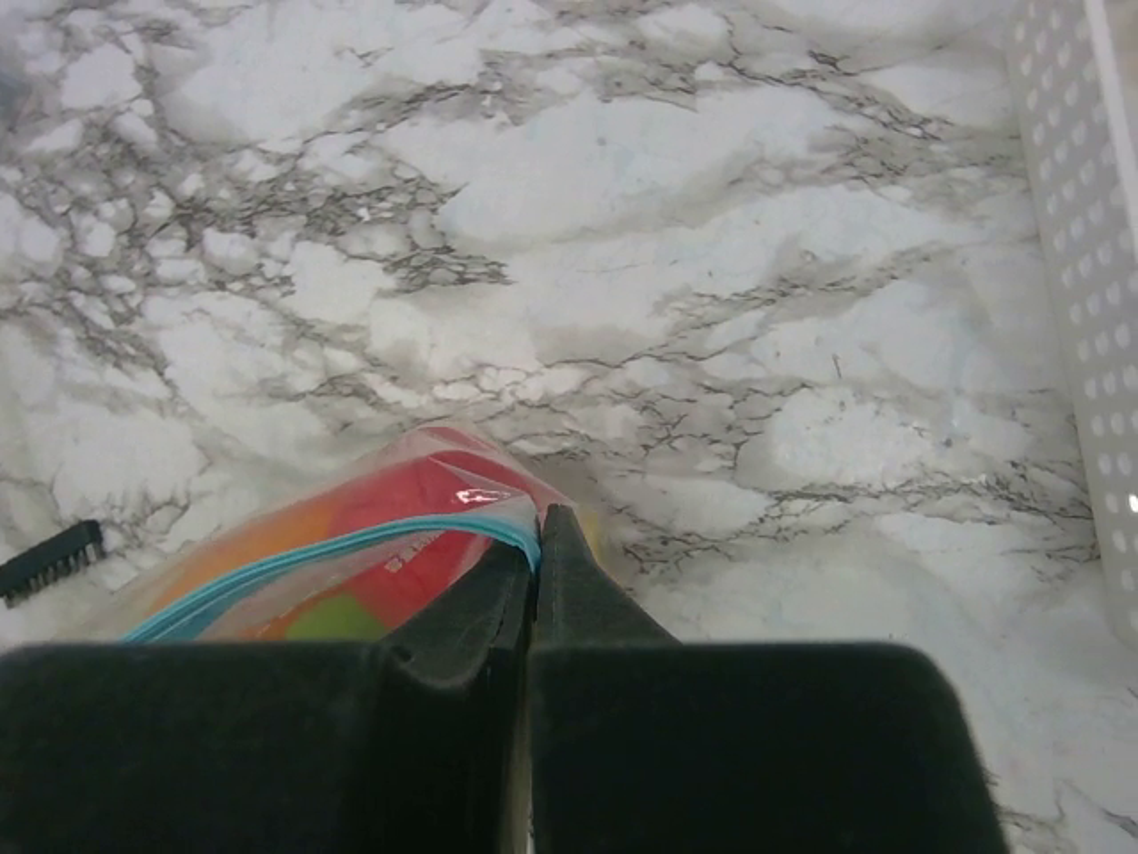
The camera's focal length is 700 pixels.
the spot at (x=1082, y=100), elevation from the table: 6cm
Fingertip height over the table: 18cm
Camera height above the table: 33cm
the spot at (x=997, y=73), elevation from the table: 0cm
